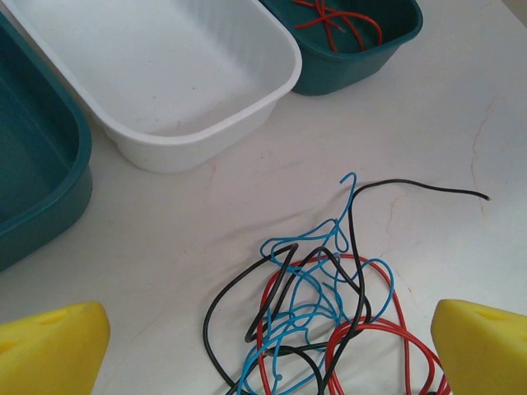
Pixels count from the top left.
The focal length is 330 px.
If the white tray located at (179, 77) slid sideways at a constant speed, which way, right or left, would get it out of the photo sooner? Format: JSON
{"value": "left"}
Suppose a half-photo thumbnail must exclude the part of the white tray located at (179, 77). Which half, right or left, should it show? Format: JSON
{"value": "right"}
